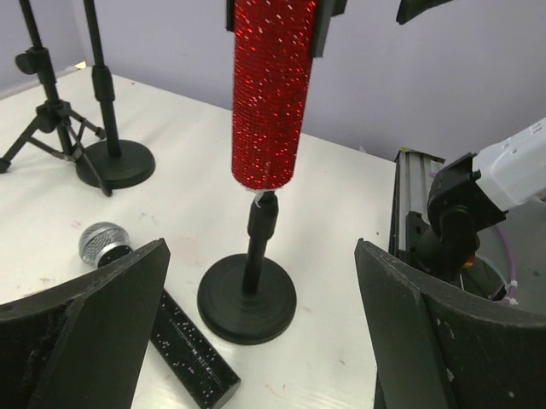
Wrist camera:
Relative to the spot at 12,275, the spot at 103,193 is further back by 11 cm.
Relative to the spot at 255,145, the spot at 311,335 is further back by 17 cm.
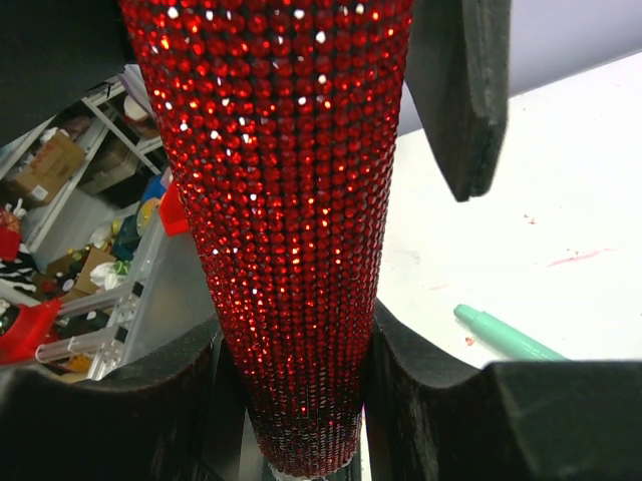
Relative to the spot at 174,17, the spot at 23,183 is further back by 180 cm.
Relative to the spot at 350,189, the spot at 212,360 is further back by 2 cm.
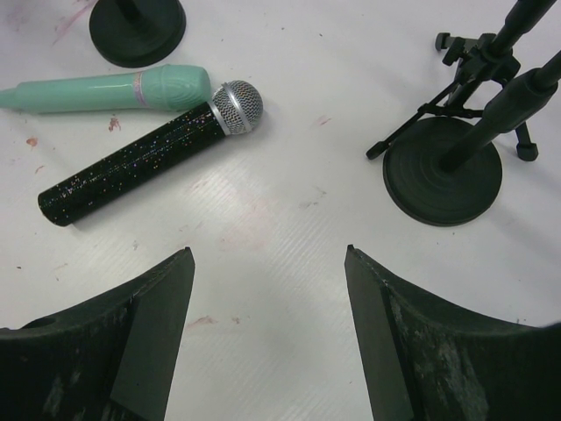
Relative to the spot at 115,314, the spot at 17,43 is further back by 32 cm.
Relative to the spot at 69,344, the spot at 437,167 is further back by 26 cm.
